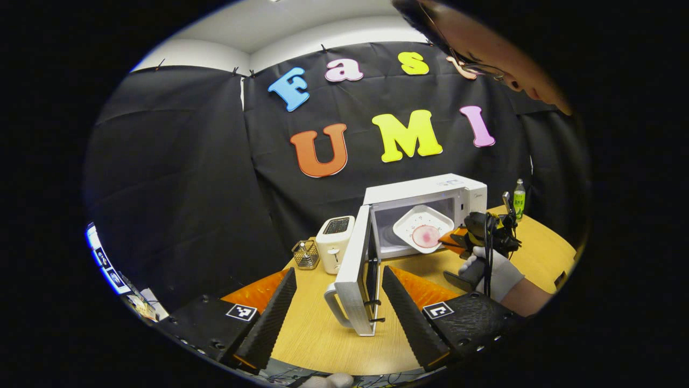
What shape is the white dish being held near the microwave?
Square with rounded corners
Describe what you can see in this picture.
A gloved hand with an orange-tipped gripper holds a white dish by an open white microwave on a wooden table, with a white toaster nearby and colourful letters on a black curtain behind.
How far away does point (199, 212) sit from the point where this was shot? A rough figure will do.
57 cm
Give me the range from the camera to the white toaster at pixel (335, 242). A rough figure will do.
47 cm
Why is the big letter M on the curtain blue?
The big letter M on the curtain is actually yellow, not blue.
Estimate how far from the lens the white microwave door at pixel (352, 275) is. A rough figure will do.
19 cm
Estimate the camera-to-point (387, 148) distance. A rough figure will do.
80 cm
